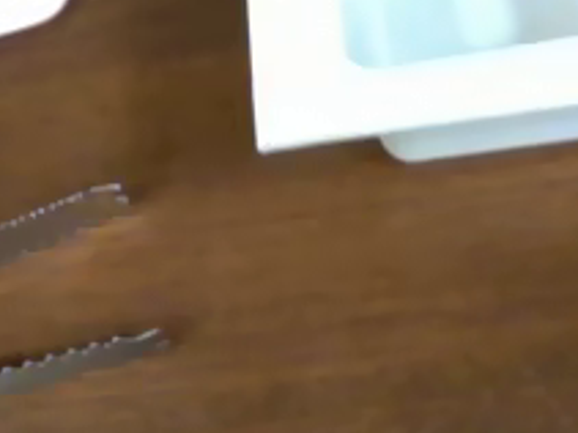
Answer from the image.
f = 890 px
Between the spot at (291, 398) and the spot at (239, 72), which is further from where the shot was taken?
The spot at (239, 72) is the farther one.
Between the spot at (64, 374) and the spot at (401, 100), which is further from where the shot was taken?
The spot at (64, 374) is the farther one.
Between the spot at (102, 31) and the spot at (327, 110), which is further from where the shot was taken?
The spot at (102, 31) is the farther one.
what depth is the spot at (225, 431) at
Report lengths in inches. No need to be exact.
It's 7 in away.
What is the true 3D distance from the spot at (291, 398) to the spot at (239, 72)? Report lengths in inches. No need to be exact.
About 4 in apart.
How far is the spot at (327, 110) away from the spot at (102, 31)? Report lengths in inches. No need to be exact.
Around 4 in.
